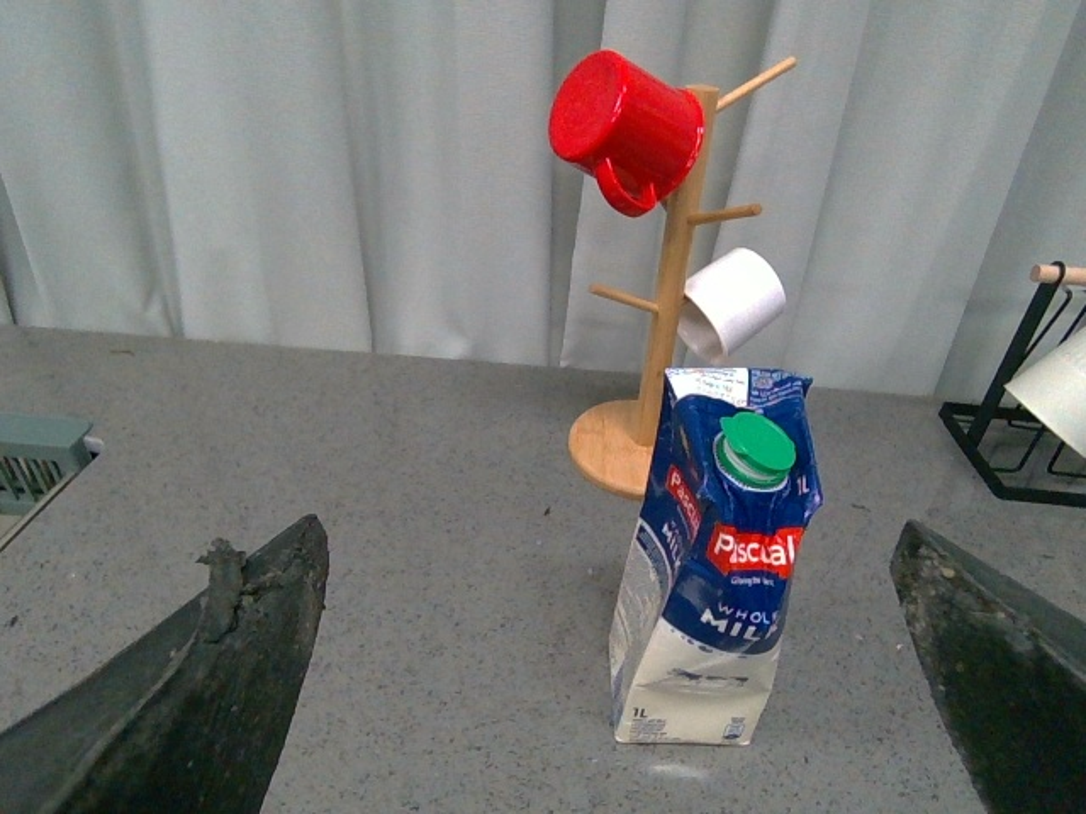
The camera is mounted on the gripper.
### What width must the gripper clear to close on the cup located at (737, 295)?
Close to 0.062 m.

### What width must the gripper clear to close on the green cap located at (755, 450)?
Close to 0.030 m.

### What width must the gripper clear to close on the red mug located at (632, 128)?
Close to 0.093 m.

### Length of the cup located at (737, 295) (longest side)?
Maybe 0.089 m.

### Say the depth of the milk carton located at (733, 496).
The depth is 0.272 m.

